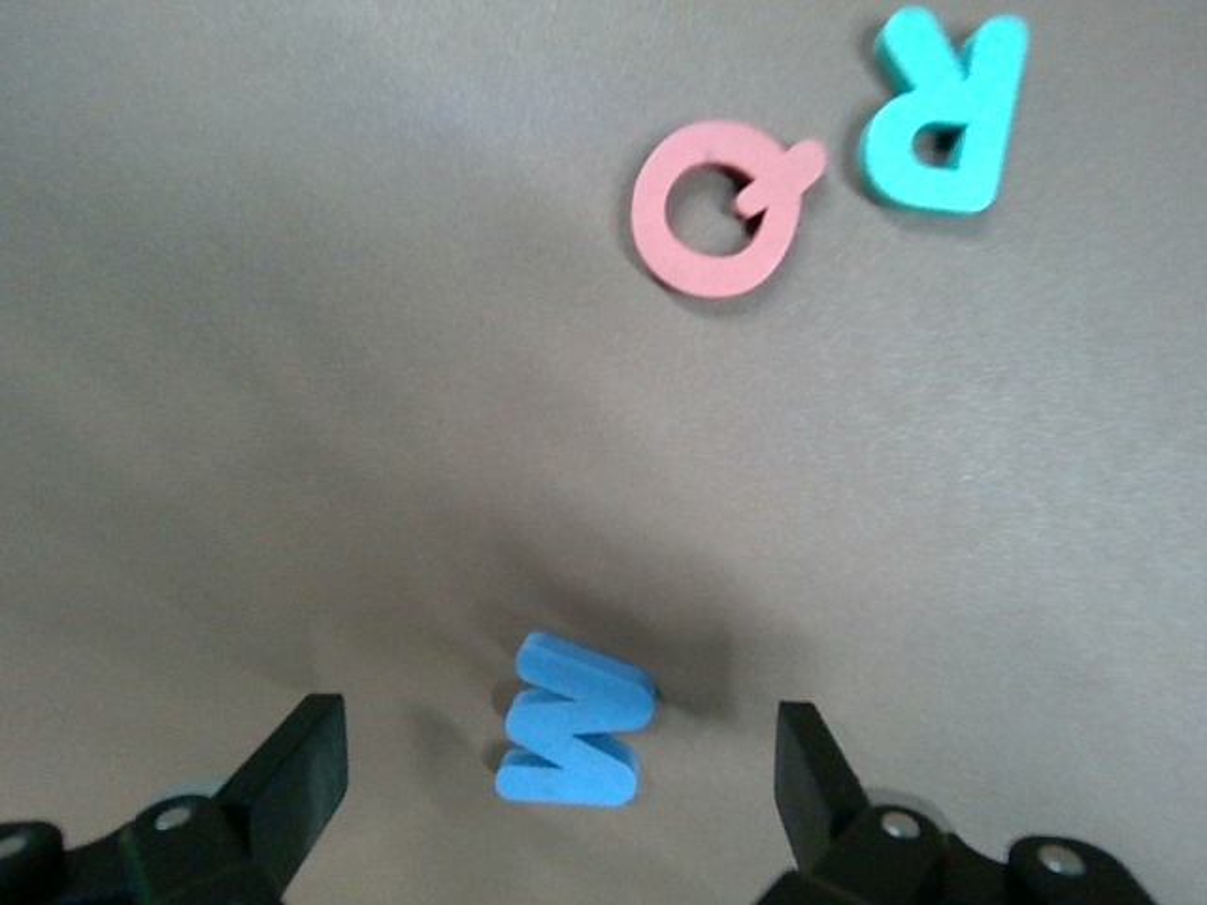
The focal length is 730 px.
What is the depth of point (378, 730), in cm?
17.1
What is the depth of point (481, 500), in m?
0.159
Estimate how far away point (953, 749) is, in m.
0.162
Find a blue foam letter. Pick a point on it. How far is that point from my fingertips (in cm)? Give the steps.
Where the fingertips would meet: at (563, 736), depth ≈ 16.4 cm
Blue foam letter: at (966, 95), depth ≈ 13.2 cm
Forward = object depth - fingertip depth = 13.2 - 16.4 = -3.2 cm
Right of the fingertips ≈ 7.5 cm
Down from the fingertips ≈ -12.9 cm
Straight-line distance = √(forward² + right² + down²) = √((-3.2)² + 7.5² + (-12.9)²) = 15.3 cm
